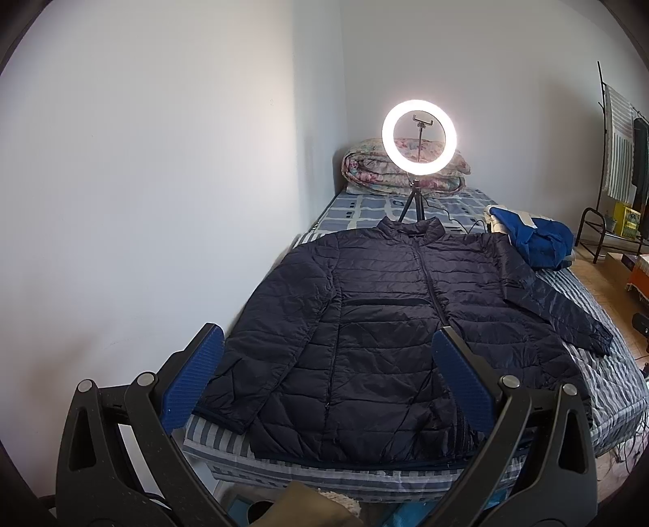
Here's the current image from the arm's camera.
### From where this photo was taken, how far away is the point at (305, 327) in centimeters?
42.7 centimetres

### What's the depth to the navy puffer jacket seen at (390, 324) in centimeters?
42.2 centimetres

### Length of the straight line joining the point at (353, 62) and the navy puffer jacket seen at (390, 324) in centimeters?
159.6 centimetres

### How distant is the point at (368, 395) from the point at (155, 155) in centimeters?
43.6 centimetres

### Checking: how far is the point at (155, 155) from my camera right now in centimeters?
25.1 centimetres

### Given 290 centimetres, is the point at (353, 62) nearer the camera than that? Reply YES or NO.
YES

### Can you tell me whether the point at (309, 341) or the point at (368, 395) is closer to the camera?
The point at (368, 395)

